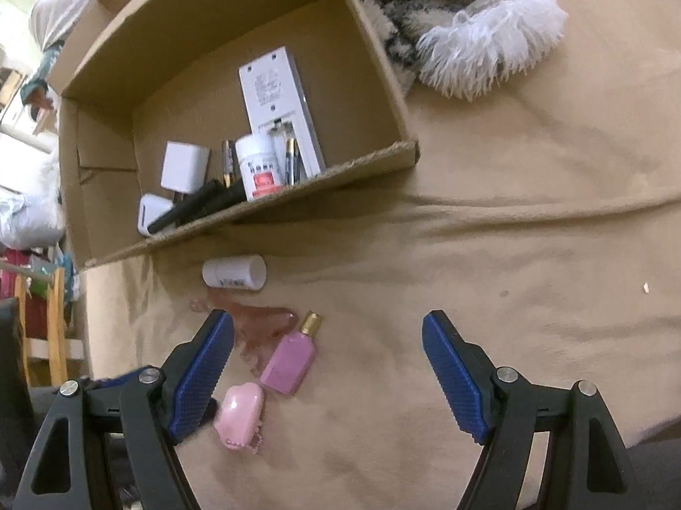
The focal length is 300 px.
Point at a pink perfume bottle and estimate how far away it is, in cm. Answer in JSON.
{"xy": [291, 360], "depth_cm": 19.1}
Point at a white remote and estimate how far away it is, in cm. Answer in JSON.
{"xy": [279, 106], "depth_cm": 21.1}
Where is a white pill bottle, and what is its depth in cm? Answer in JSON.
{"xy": [259, 172], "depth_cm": 19.2}
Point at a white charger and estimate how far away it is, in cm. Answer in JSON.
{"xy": [183, 167], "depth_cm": 23.7}
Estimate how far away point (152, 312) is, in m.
0.261
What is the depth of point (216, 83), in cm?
24.8
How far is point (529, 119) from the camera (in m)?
0.179
